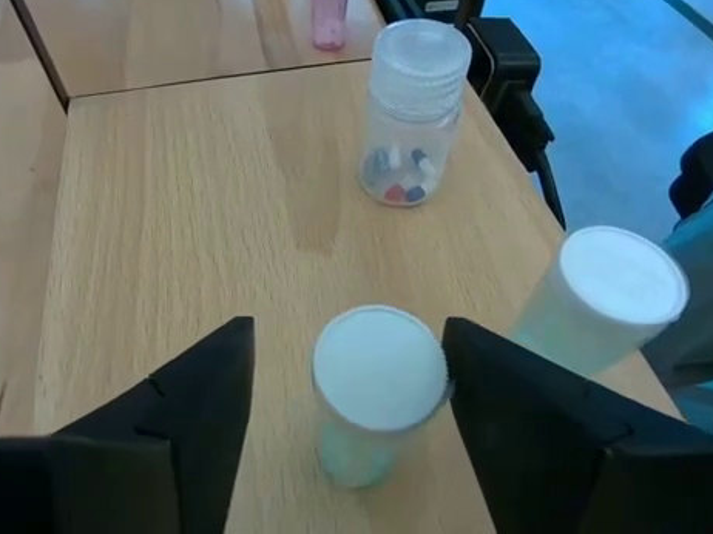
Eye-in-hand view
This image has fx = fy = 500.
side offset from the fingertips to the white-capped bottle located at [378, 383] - 0.005 meters right
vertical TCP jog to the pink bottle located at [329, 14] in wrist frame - 0.097 meters up
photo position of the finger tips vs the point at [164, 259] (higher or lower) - lower
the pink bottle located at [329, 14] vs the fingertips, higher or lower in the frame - higher
